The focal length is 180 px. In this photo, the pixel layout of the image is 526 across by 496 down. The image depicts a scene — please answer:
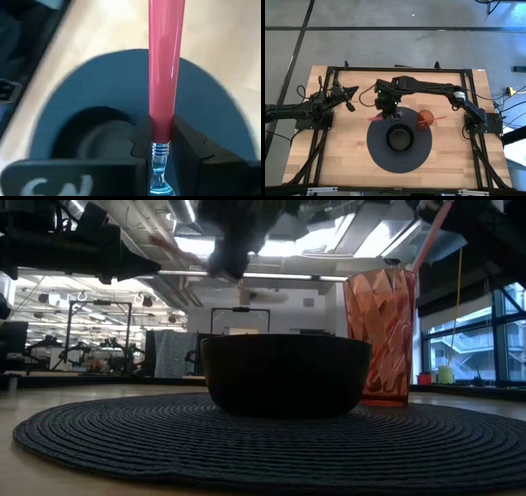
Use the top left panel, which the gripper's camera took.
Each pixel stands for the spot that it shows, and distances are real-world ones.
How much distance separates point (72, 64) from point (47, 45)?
0.093 meters

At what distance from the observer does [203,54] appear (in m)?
0.310

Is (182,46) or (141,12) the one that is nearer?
(182,46)

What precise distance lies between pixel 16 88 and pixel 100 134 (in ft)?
0.756

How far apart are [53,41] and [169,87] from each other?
41.2 cm

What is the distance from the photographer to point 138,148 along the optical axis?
0.215 feet

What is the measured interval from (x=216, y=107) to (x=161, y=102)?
0.214 metres

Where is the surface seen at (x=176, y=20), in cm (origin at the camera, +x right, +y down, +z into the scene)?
(2.1, -3.5, 7.7)

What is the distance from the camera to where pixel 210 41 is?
12.31 inches

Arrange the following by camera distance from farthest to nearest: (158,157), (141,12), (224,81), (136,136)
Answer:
(141,12), (224,81), (158,157), (136,136)

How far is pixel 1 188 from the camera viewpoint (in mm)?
37

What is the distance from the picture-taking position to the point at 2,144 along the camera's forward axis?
388 millimetres

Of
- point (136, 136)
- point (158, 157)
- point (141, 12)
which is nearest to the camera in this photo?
point (136, 136)

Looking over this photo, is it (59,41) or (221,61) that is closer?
(221,61)

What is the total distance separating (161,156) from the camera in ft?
0.337

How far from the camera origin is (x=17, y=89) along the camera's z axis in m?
0.404

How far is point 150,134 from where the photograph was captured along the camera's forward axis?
84 mm

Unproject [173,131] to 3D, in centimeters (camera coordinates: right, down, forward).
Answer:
(2.2, 1.7, 8.7)

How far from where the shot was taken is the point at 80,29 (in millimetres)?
409

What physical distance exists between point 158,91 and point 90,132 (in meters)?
0.261

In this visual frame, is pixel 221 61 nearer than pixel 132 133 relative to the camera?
No

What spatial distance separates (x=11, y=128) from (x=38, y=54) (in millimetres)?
175

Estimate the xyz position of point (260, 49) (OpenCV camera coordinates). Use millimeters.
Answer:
(223, -82, 283)
